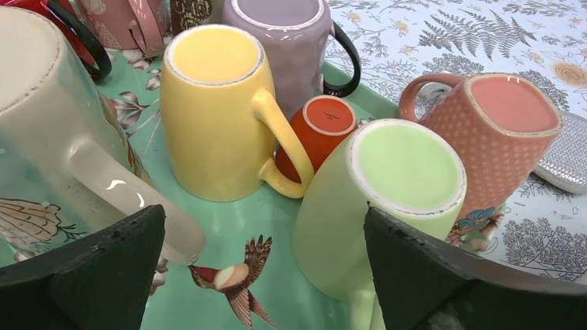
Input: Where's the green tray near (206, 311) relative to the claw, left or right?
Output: left
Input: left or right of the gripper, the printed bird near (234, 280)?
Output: left
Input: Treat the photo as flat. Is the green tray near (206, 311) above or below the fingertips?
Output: below
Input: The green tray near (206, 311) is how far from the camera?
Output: roughly 21.4 centimeters
